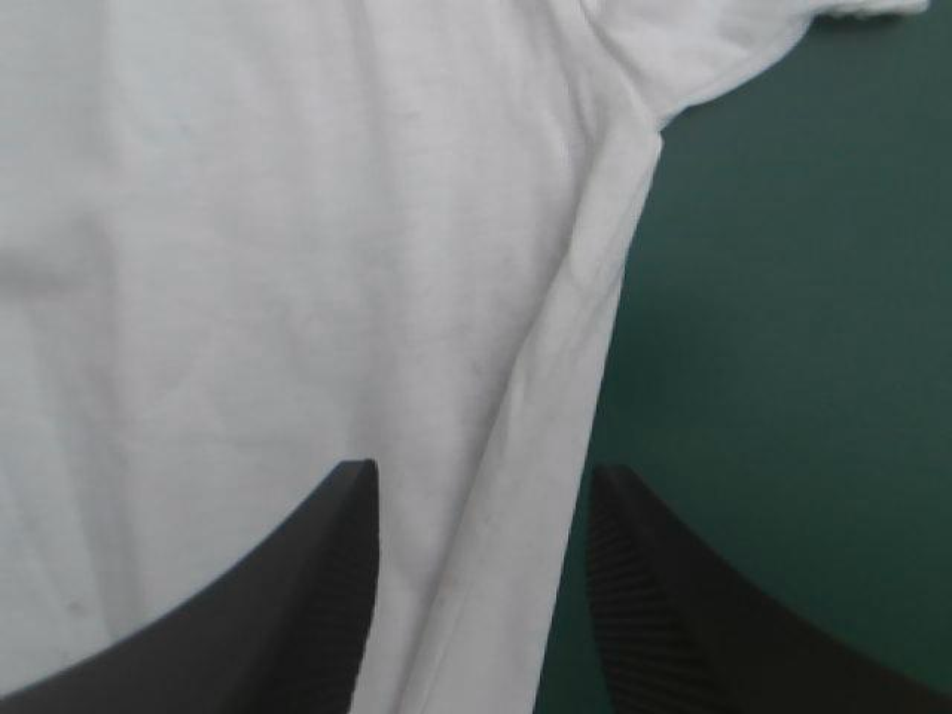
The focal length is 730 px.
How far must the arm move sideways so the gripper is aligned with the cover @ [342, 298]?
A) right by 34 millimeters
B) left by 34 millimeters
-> B)
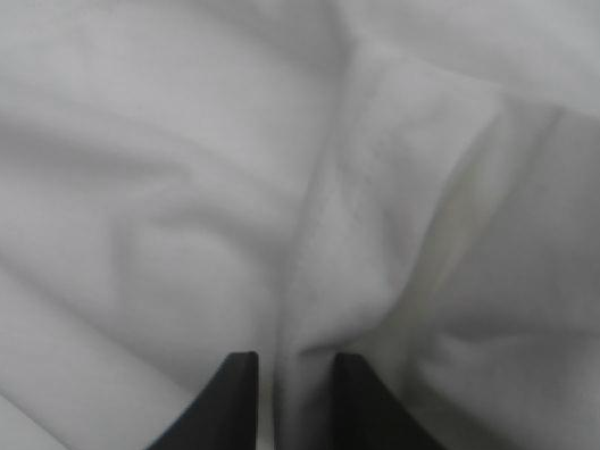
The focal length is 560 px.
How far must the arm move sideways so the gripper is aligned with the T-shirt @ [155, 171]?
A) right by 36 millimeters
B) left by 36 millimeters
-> B)
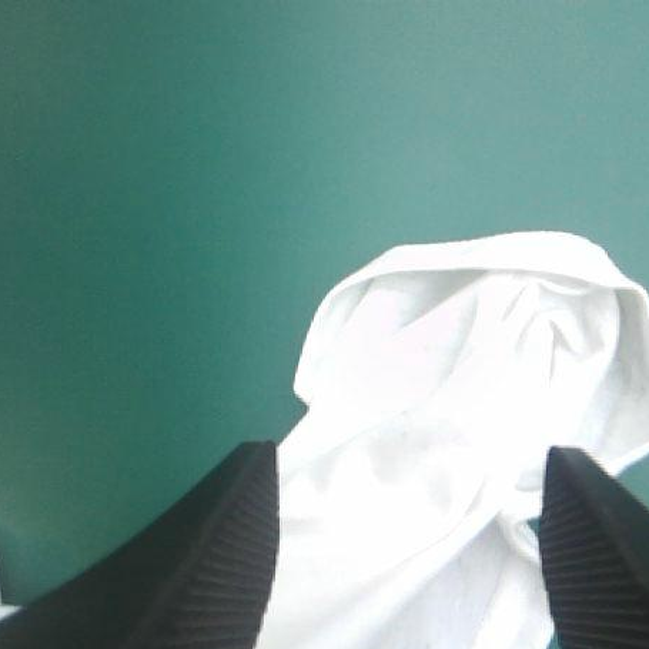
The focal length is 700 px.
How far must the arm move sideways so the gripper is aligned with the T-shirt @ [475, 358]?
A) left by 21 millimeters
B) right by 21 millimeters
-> B)
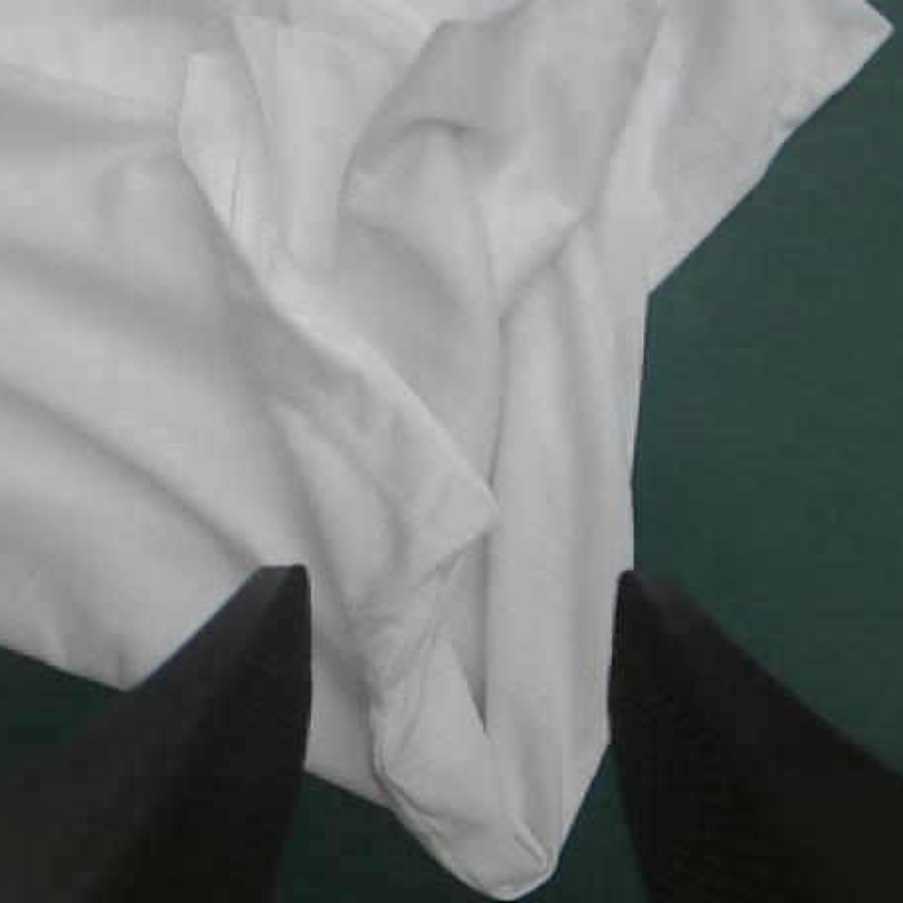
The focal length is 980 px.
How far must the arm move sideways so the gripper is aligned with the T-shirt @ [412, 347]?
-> Left by 13 millimeters.
